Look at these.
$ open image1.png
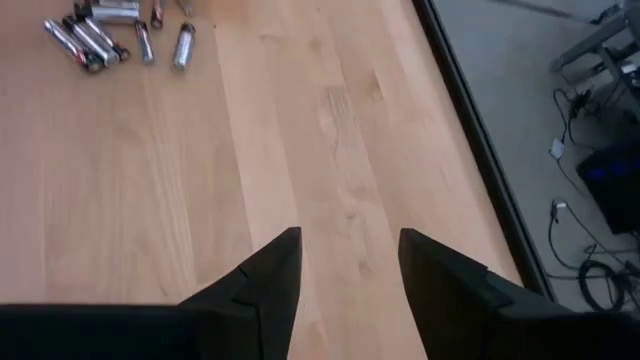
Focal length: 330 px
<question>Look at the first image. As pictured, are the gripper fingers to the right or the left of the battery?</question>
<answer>Right.</answer>
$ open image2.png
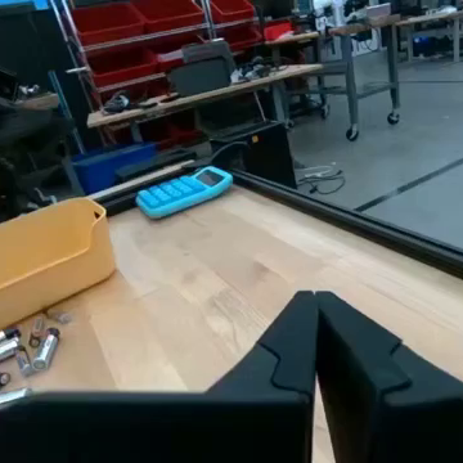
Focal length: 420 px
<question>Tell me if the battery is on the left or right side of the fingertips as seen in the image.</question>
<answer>Left.</answer>
